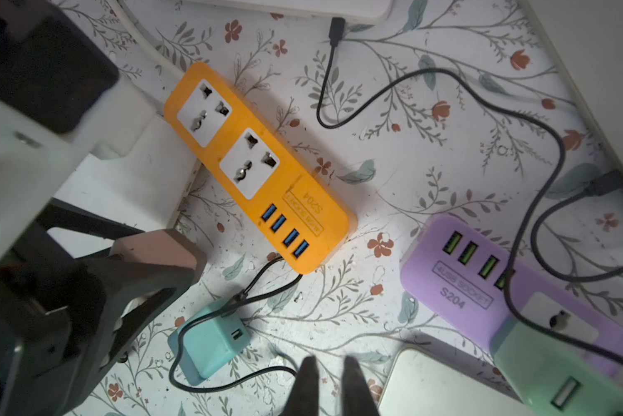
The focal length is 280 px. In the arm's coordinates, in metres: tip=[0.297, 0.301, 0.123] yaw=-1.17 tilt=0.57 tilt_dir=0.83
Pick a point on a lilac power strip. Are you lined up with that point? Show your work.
Lilac power strip: pixel (454, 263)
Going straight down, the gripper lands at: (370, 301)
Offset right in the picture ~ 0.051 m
Offset up in the picture ~ 0.031 m
Picture right, in the arm's axes = (cos(yaw), sin(yaw)) = (cos(-1.17), sin(-1.17)) = (0.390, -0.921)
Picture up, in the arm's axes = (-sin(yaw), cos(yaw)) = (0.921, 0.390)
Move = offset right * picture right + offset up * picture up = 0.051 * (0.390, -0.921) + 0.031 * (0.921, 0.390) = (0.048, -0.035) m
Goal = tip + move = (0.297, 0.301) + (0.048, -0.035) = (0.345, 0.266) m
Distance to move = sqrt(0.048**2 + (-0.035)**2) = 0.059 m
Lined up (within 0.02 m)? 0.059 >= 0.02, so no
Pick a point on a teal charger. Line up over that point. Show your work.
Teal charger: pixel (215, 339)
Going straight down, the gripper lands at: (370, 301)
Offset right in the picture ~ -0.106 m
Offset up in the picture ~ -0.026 m
Picture right, in the arm's axes = (cos(yaw), sin(yaw)) = (cos(-1.17), sin(-1.17)) = (0.390, -0.921)
Picture up, in the arm's axes = (-sin(yaw), cos(yaw)) = (0.921, 0.390)
Move = offset right * picture right + offset up * picture up = -0.106 * (0.390, -0.921) + (-0.026) * (0.921, 0.390) = (-0.065, 0.087) m
Goal = tip + move = (0.297, 0.301) + (-0.065, 0.087) = (0.232, 0.388) m
Distance to move = sqrt((-0.065)**2 + 0.087**2) = 0.109 m
Lined up already (within 0.02 m)? 0.109 >= 0.02, so no
